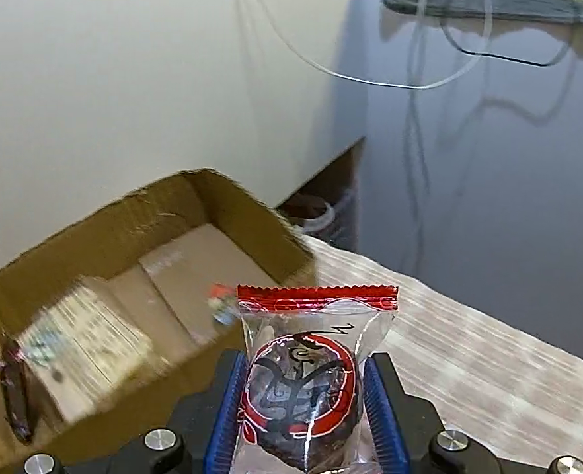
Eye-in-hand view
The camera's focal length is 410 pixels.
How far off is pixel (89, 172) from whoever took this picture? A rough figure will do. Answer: Somewhere near 35 centimetres.
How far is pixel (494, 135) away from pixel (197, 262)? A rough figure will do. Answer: That's roughly 51 centimetres.
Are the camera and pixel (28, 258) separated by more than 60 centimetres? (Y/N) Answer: N
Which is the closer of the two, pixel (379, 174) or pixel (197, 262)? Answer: Pixel (197, 262) is in front.
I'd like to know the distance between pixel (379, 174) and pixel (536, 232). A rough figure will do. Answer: It comes to 32 centimetres.
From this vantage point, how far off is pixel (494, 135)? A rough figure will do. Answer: 58 centimetres.
